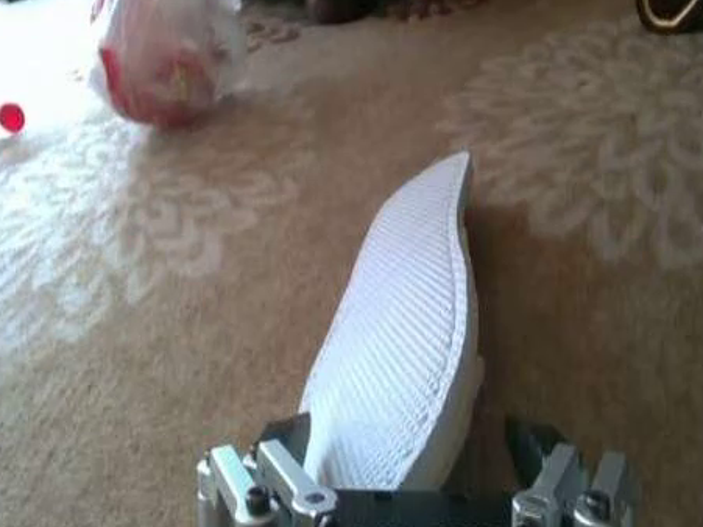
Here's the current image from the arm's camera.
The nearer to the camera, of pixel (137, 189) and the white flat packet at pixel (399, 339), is the white flat packet at pixel (399, 339).
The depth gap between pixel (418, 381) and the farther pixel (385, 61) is 18.5 in.
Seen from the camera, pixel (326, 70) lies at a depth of 26.9 in.
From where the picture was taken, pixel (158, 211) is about 19.4 in away.
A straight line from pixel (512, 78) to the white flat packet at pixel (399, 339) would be 16.2 in long.
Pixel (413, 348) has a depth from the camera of 8.2 in.
